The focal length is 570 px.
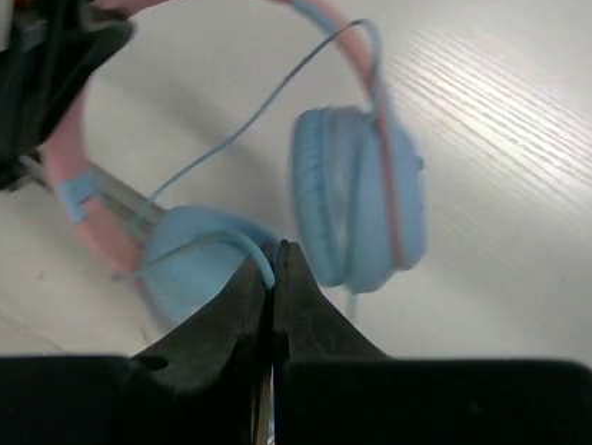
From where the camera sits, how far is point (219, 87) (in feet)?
1.321

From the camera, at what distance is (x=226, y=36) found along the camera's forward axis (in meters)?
0.402

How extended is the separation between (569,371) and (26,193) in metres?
0.427

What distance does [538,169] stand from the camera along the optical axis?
1.311 ft

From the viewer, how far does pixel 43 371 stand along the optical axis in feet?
0.111

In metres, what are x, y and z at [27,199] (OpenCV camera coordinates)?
(-0.193, -0.017, 0.405)

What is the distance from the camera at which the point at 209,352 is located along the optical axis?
80mm

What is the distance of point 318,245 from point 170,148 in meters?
0.203

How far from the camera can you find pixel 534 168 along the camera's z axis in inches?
15.73

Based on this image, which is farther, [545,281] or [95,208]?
[545,281]

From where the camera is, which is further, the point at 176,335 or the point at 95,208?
the point at 95,208

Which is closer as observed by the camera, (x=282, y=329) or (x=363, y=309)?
(x=282, y=329)

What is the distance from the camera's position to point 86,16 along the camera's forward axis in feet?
0.640

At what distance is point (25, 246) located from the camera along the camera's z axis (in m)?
0.405

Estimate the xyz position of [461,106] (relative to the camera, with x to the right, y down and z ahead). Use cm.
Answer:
(11.8, -8.3, 40.0)

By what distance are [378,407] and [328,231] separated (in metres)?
0.205

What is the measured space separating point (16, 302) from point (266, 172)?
7.93 inches
